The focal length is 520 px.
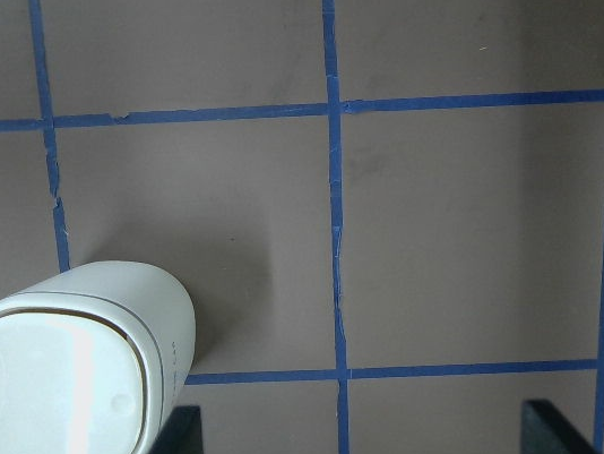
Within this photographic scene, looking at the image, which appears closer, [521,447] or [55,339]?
[521,447]

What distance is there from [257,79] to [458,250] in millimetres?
227

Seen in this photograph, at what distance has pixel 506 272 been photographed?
1.494 ft

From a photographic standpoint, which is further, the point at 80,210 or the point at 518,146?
the point at 80,210

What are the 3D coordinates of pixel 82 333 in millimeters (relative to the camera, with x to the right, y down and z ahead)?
(-138, 67, 336)

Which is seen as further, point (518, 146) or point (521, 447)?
point (518, 146)

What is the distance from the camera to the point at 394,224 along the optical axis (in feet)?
1.49

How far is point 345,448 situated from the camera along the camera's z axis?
0.49 m

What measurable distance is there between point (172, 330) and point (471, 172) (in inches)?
10.80

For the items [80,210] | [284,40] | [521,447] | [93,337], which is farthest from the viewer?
[80,210]

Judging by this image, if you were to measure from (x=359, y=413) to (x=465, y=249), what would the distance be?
0.593ft

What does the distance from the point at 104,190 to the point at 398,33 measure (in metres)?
0.28

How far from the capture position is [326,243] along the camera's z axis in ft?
1.50

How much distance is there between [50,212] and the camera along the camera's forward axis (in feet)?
1.52

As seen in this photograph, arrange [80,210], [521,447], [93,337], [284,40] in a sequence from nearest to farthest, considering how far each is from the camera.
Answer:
[521,447], [93,337], [284,40], [80,210]

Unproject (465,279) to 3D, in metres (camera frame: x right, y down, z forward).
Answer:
(0.145, 0.046, 0.458)

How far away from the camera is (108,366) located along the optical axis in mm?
341

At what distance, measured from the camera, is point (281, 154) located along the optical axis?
17.56 inches

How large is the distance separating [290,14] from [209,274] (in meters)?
0.23

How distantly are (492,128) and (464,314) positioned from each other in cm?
16.5

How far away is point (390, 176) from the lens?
445mm

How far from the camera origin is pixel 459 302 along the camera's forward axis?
463mm

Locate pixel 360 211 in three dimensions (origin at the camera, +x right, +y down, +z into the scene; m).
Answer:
(0.051, -0.014, 0.452)
